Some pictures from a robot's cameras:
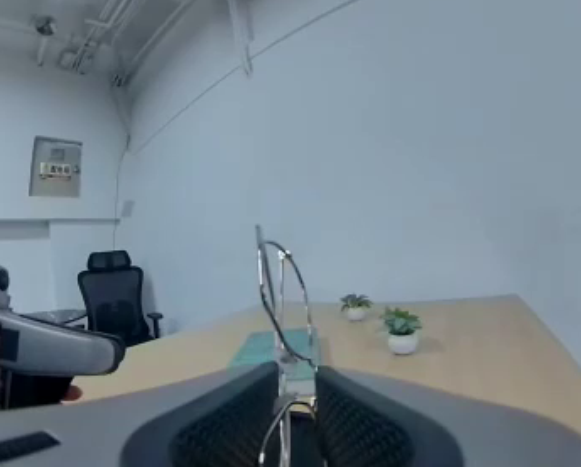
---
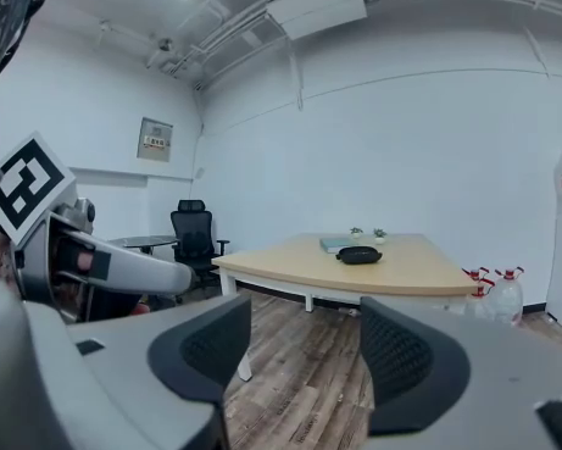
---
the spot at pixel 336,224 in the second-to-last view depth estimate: 104.7 cm
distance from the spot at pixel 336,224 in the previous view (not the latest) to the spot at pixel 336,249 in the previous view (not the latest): 10.6 cm
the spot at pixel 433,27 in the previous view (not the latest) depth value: 77.7 cm
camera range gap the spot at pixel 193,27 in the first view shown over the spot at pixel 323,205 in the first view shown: 63.8 cm
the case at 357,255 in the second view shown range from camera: 65.8 cm
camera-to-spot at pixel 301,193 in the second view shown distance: 175.7 cm
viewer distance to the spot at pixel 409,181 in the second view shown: 120.8 cm
